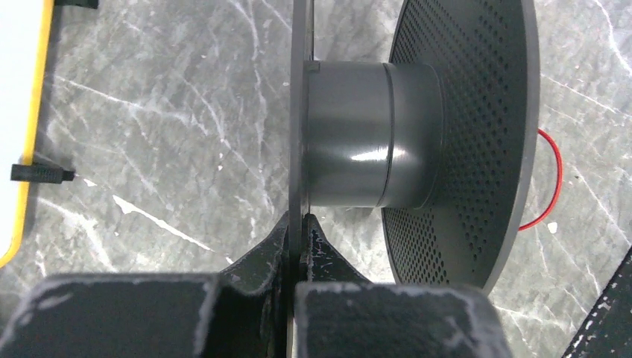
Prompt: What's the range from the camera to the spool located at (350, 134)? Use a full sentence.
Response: The range from the camera to the spool located at (350, 134) is 5.4 in.

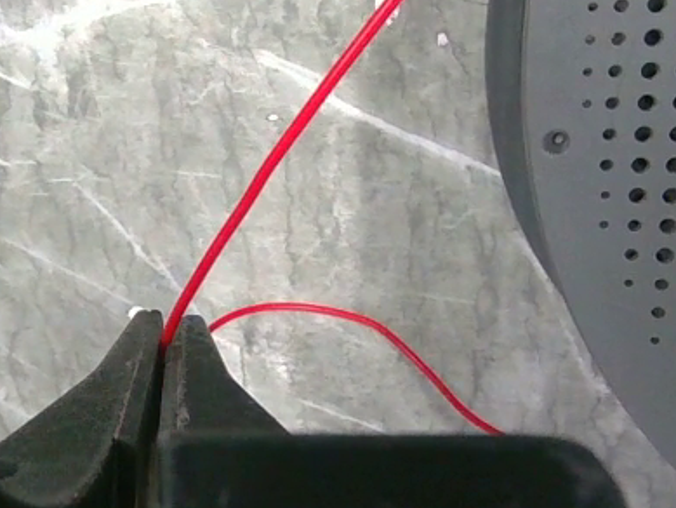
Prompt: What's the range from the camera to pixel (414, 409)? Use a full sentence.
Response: The range from the camera to pixel (414, 409) is 8.3 in.

